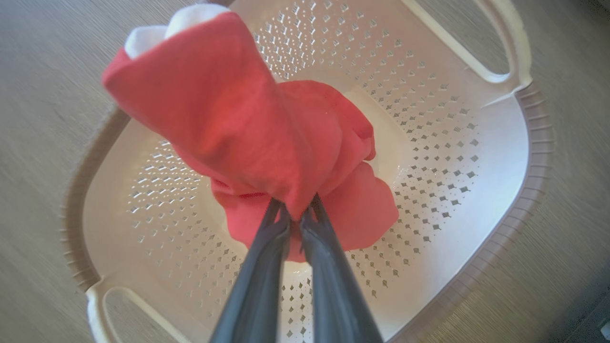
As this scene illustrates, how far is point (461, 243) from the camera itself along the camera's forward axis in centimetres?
16.7

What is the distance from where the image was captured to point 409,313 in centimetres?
16.1

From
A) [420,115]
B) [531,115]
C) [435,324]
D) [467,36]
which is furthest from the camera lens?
[467,36]

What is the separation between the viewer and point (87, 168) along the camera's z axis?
0.473 ft

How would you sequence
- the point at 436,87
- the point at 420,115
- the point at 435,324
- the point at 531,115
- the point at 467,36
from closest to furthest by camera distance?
the point at 531,115, the point at 435,324, the point at 436,87, the point at 420,115, the point at 467,36

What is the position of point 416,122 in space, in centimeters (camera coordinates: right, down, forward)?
(10.7, -4.0, 21.7)

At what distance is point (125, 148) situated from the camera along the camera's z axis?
0.16m

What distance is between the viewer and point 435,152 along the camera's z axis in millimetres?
215

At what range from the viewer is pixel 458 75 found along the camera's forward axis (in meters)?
0.15

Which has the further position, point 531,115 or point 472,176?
point 472,176

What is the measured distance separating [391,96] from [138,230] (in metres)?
0.26

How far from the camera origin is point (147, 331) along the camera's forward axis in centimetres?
30.2

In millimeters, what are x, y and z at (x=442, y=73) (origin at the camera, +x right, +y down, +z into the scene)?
(96, -63, 157)

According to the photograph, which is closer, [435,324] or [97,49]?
[435,324]

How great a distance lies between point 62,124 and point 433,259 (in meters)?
0.47

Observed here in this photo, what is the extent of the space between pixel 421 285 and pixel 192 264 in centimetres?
21.7

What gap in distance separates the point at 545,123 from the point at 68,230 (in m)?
0.30

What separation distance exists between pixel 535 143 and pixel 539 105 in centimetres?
2.3

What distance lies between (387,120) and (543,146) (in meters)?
0.14

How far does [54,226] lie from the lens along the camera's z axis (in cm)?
30.8

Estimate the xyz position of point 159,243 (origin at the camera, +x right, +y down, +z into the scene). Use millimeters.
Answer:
(-138, 76, 223)

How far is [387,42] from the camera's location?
0.17 meters

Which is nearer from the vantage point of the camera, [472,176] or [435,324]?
[435,324]
